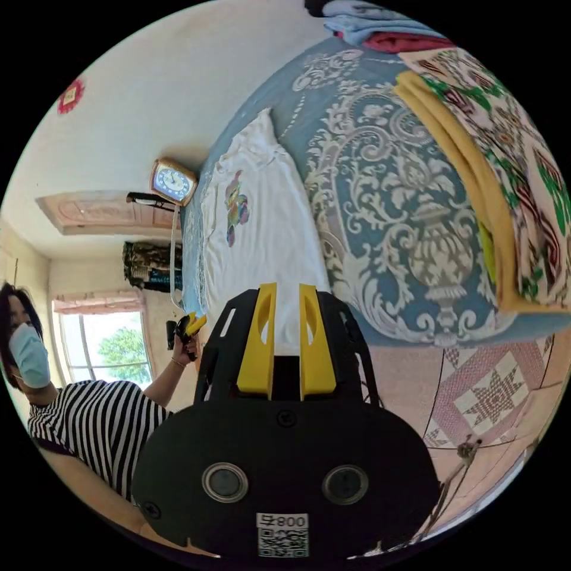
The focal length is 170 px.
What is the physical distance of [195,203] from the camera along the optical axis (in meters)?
0.990

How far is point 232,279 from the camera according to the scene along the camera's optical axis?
0.504m

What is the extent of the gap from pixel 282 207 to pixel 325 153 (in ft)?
0.467

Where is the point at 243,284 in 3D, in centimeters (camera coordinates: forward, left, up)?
(45.0, 12.1, 1.9)

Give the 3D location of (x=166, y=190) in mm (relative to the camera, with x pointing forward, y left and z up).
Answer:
(1027, 1014, 851)

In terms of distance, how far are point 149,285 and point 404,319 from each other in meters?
3.426

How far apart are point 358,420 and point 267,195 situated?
43.4cm

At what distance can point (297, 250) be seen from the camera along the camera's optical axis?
1.003ft

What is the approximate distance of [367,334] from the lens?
22.0 centimetres

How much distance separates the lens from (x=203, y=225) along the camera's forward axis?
80.7cm

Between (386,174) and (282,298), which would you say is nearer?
(386,174)

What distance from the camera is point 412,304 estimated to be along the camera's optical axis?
6.54 inches

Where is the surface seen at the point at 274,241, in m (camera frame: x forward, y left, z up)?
(0.351, 0.028, 0.109)

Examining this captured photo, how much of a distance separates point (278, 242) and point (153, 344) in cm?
381.9

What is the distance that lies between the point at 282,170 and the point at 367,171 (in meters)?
0.206

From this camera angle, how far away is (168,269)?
2.255m

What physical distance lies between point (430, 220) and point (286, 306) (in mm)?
271

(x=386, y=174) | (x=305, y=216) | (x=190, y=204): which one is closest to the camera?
(x=386, y=174)

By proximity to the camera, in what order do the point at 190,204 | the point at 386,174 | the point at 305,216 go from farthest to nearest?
the point at 190,204 > the point at 305,216 > the point at 386,174

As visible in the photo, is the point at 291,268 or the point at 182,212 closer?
the point at 291,268

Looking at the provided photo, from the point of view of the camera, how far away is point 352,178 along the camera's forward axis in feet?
0.711

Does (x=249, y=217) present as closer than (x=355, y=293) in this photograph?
No

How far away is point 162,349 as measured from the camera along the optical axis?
9.179 ft
